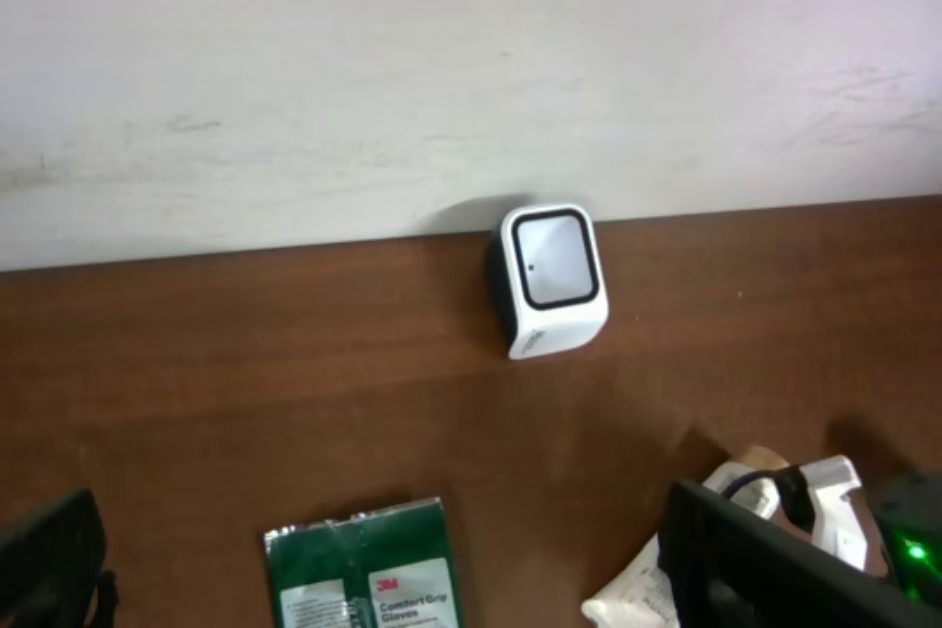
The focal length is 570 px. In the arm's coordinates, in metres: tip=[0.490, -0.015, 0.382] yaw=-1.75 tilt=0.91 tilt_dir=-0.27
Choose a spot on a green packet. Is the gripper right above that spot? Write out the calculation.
Green packet: pixel (361, 569)
Spot straight below the gripper: (324, 571)
Gap right in the picture ~ 0.029 m
Gap up in the picture ~ 0.002 m
Picture right, in the arm's axes = (cos(yaw), sin(yaw)) = (cos(-1.75), sin(-1.75)) = (-0.178, -0.984)
Picture up, in the arm's axes = (-sin(yaw), cos(yaw)) = (0.984, -0.178)
Move = gap right * picture right + gap up * picture up = 0.029 * (-0.178, -0.984) + 0.002 * (0.984, -0.178) = (-0.003, -0.029) m
New position = tip + move = (0.490, -0.015) + (-0.003, -0.029) = (0.487, -0.044) m
Distance to move = sqrt((-0.003)**2 + (-0.029)**2) = 0.029 m
Lined up (within 0.02 m)? 0.029 >= 0.02, so no
